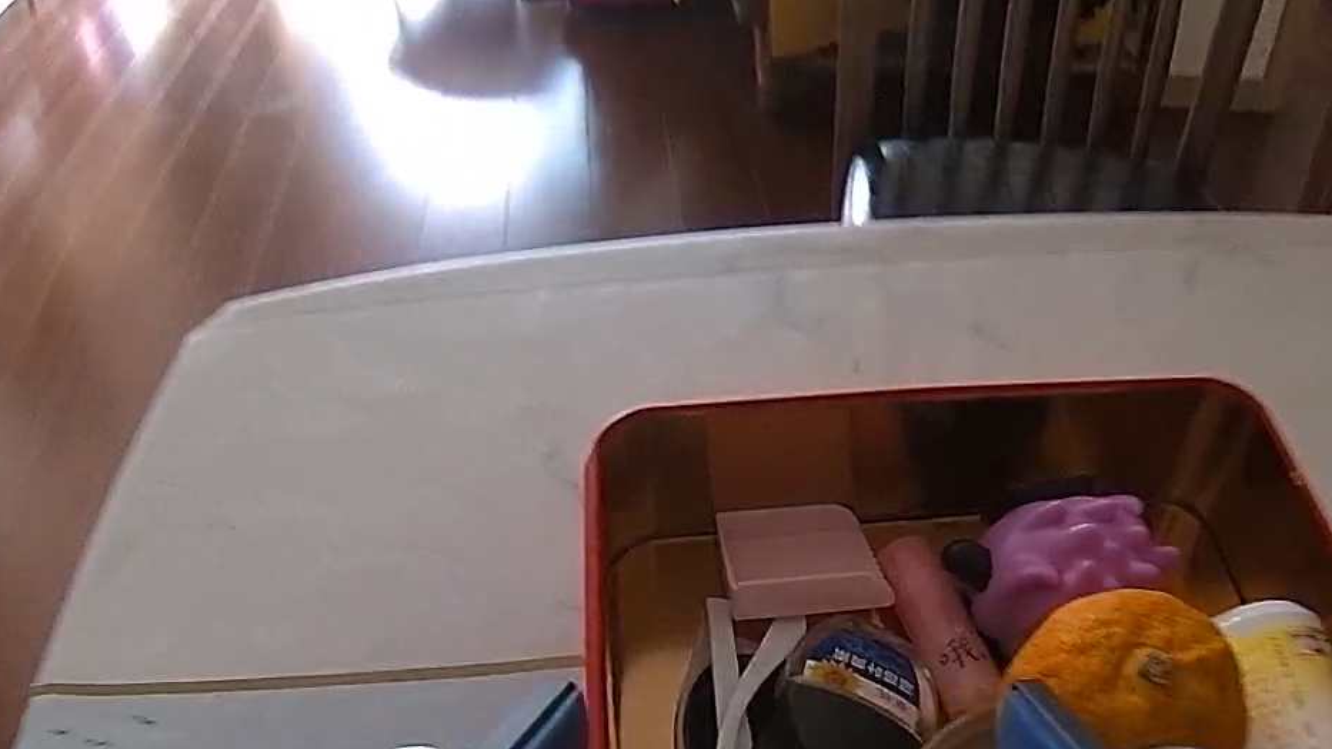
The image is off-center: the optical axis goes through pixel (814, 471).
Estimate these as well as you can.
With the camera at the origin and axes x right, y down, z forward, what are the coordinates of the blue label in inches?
0.8, 2.1, 9.9
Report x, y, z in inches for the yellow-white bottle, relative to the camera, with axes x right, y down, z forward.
4.5, 2.2, 8.8
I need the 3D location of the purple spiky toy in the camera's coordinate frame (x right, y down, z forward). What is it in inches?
2.6, 1.0, 9.8
